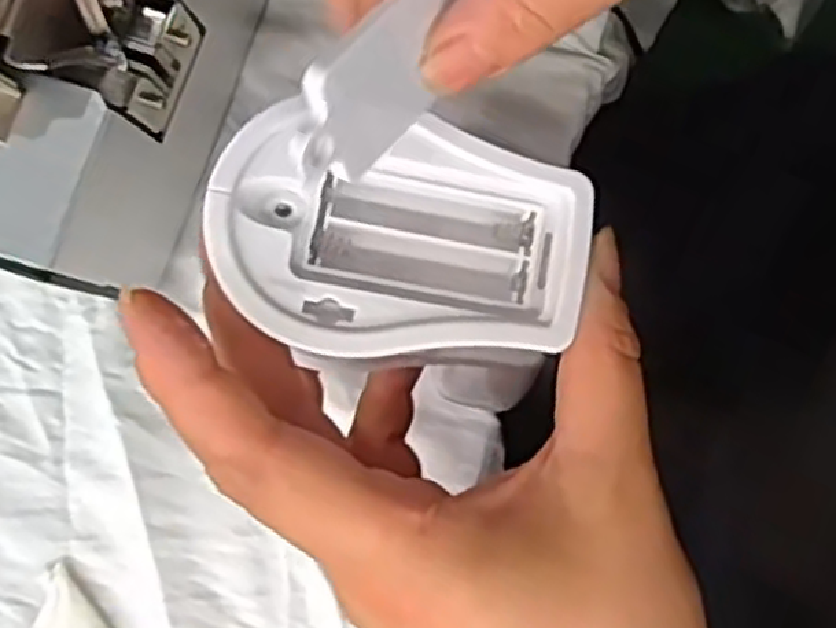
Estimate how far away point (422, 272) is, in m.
0.22
